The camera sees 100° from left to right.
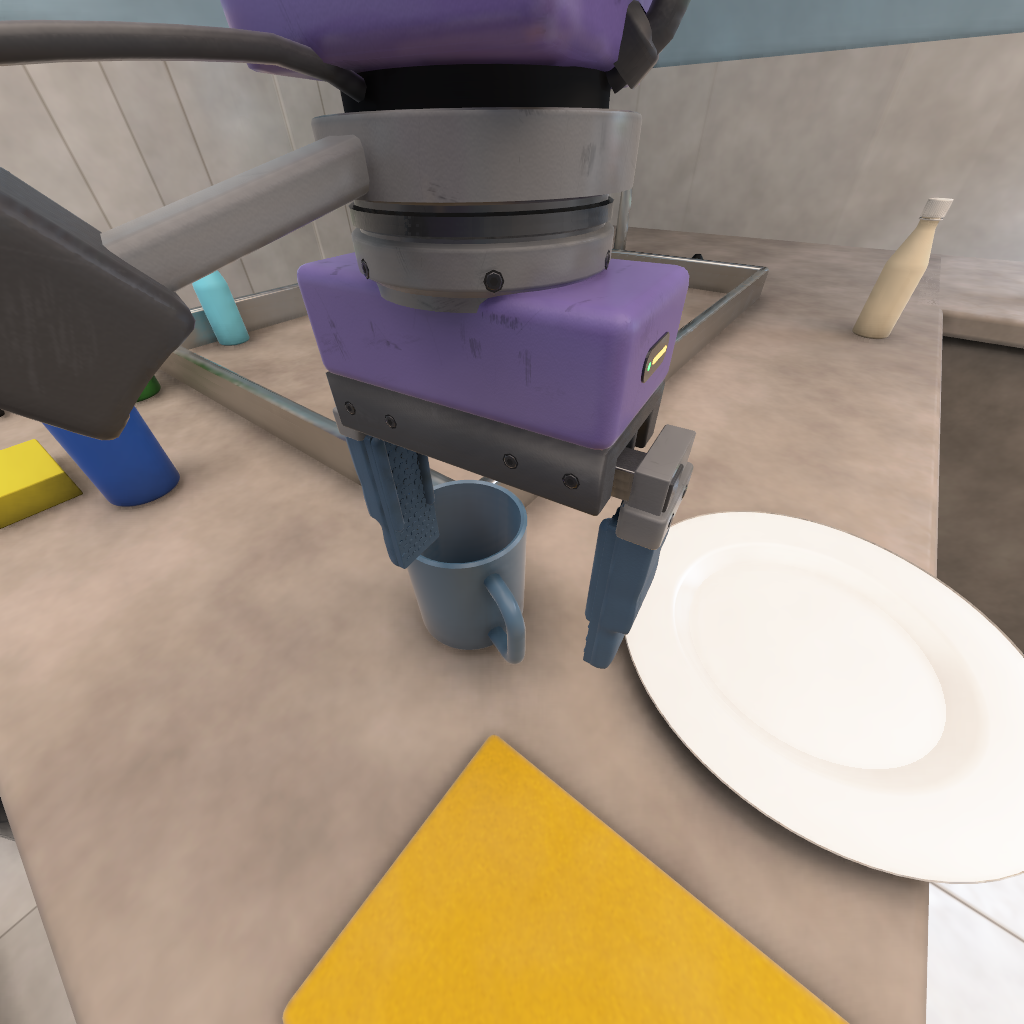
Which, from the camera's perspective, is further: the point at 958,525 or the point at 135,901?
the point at 958,525

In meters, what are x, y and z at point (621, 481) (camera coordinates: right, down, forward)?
(0.029, -0.008, 0.111)

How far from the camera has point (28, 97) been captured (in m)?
0.965

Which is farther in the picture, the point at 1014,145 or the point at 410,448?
the point at 1014,145

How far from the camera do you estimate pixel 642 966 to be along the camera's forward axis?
0.591 feet

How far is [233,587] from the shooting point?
355mm

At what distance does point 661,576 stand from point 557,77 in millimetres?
313

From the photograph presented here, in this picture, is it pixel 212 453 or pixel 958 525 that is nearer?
pixel 212 453

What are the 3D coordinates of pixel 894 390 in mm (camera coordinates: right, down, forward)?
(547, -174, 605)

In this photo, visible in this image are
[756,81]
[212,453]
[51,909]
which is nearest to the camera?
[51,909]

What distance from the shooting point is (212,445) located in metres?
0.522

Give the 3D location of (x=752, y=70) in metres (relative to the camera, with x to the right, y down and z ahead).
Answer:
(0.880, -1.616, 1.547)

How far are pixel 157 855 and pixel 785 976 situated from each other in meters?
0.305

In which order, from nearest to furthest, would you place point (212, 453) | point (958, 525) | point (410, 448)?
point (410, 448)
point (212, 453)
point (958, 525)

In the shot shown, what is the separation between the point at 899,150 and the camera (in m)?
1.441

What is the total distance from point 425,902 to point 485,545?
212mm

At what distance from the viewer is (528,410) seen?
99mm

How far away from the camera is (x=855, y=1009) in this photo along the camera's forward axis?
0.589 ft

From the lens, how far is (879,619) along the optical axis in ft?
1.038

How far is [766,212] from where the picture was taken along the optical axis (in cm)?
173.2

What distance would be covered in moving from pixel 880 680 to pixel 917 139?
207.6 cm

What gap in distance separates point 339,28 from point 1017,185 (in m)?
2.276

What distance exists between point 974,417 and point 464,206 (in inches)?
54.00
